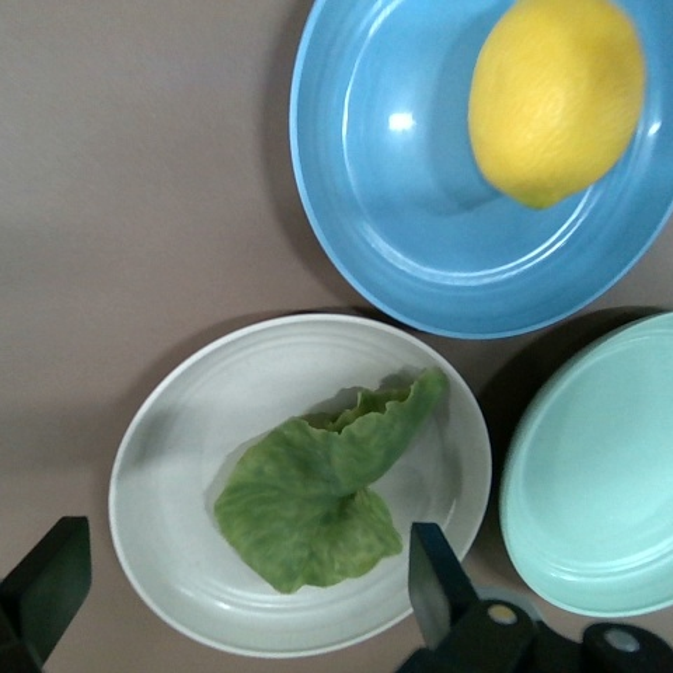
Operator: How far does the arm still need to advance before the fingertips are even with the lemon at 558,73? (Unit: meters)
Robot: It's 0.051 m.
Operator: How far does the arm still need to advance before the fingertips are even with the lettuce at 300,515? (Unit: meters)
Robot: It's 0.122 m.
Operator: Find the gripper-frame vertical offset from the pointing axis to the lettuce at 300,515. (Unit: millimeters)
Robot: Move the gripper 41 mm down.
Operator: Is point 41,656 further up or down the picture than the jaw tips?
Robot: Point 41,656 is further down in the picture.
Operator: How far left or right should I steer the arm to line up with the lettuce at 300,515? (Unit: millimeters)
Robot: Probably 19 mm right.
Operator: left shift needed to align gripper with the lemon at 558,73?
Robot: no
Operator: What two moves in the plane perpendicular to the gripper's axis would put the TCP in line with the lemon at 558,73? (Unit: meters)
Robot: The gripper should go 0.112 m right and 0.159 m up.
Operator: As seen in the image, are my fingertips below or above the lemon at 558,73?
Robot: The fingertips appear below the lemon at 558,73 in the image.
